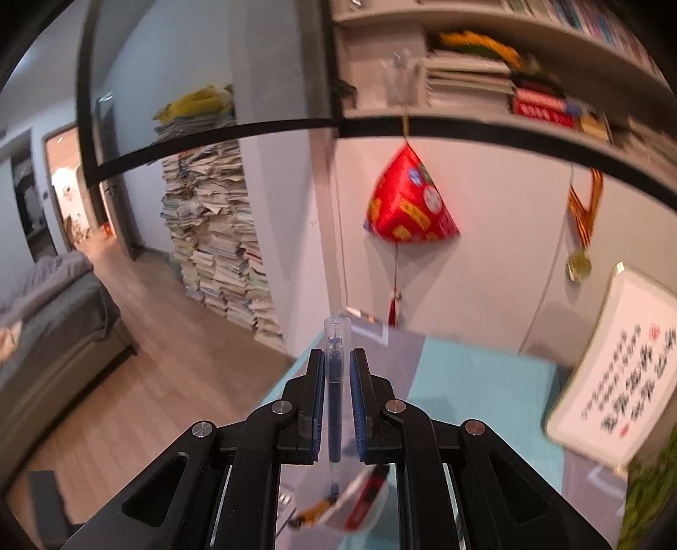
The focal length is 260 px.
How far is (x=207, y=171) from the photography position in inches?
32.16

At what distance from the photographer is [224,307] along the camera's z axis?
131.1 centimetres

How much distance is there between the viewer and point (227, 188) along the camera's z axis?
0.827 meters

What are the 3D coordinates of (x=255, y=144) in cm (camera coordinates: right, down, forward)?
(-20.3, -36.4, 56.0)

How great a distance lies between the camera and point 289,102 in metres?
0.402

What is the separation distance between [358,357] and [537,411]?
347 mm

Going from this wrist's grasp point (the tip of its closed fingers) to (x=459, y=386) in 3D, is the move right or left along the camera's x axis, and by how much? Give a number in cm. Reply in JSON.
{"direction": "right", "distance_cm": 17.7}

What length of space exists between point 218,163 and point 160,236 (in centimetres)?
190.9

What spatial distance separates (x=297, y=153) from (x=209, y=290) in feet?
3.422

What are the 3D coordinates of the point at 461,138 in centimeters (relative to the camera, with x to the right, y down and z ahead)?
(24.6, -29.7, 40.7)

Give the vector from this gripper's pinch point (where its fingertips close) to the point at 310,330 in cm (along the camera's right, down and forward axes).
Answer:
(-8.7, 10.0, 71.8)

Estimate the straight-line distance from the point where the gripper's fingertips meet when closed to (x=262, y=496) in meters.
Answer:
0.087

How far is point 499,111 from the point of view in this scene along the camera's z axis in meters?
0.354

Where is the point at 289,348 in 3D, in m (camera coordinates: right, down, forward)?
(-0.182, 0.231, 0.988)

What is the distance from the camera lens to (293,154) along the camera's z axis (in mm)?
528

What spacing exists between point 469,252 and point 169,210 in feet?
4.550

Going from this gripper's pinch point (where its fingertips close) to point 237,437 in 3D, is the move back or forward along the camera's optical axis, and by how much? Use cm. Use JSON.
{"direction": "back", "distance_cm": 6.0}

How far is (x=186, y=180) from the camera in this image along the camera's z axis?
97.3cm

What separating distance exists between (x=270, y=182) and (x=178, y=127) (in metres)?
0.361

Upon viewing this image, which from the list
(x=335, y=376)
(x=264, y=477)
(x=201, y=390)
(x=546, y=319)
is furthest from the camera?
(x=201, y=390)

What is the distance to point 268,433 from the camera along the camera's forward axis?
2.62 inches

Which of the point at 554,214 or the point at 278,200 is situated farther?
the point at 278,200

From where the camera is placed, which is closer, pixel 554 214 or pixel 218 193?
pixel 554 214

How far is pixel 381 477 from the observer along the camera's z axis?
0.532 feet

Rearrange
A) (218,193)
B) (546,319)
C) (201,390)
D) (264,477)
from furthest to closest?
1. (201,390)
2. (218,193)
3. (546,319)
4. (264,477)

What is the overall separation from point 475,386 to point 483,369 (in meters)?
0.038

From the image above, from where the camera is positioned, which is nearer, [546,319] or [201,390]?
[546,319]
